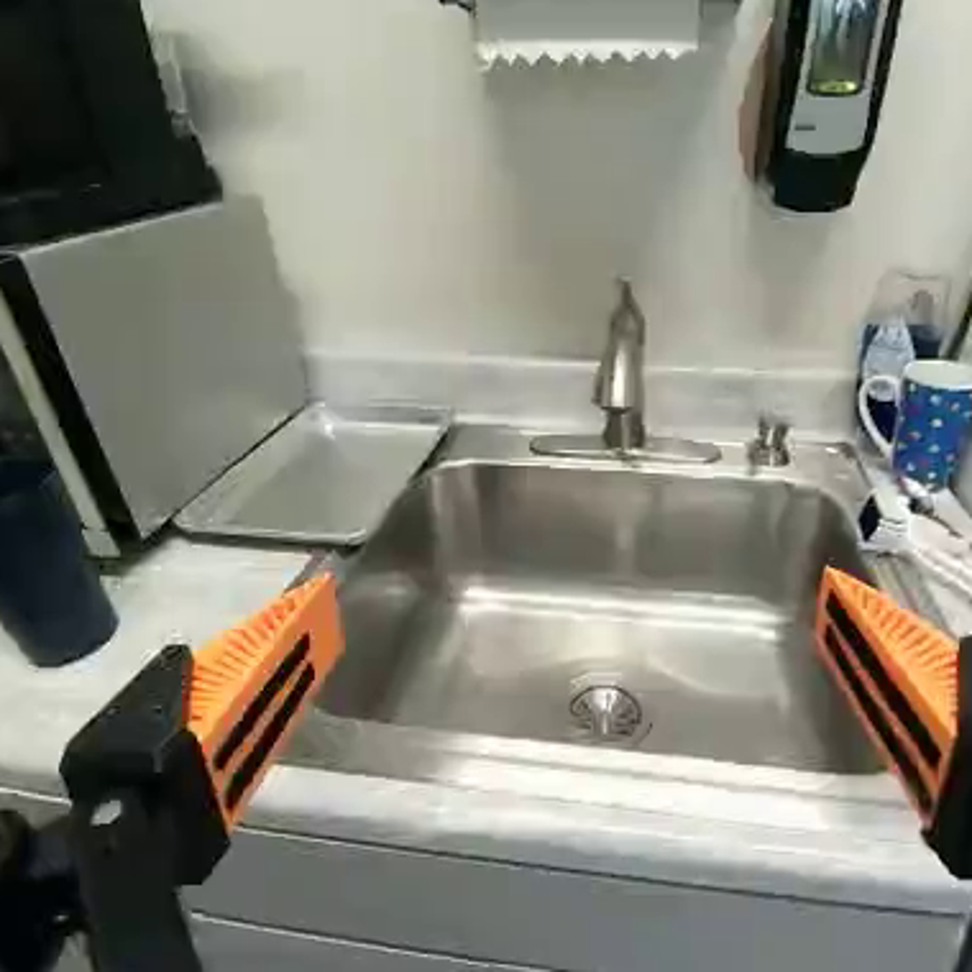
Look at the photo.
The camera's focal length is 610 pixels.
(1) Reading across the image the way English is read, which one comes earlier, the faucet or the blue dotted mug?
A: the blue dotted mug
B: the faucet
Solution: B
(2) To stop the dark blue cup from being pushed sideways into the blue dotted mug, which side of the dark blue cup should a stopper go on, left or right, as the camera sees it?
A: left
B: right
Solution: B
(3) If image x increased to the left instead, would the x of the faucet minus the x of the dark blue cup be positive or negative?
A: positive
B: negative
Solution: B
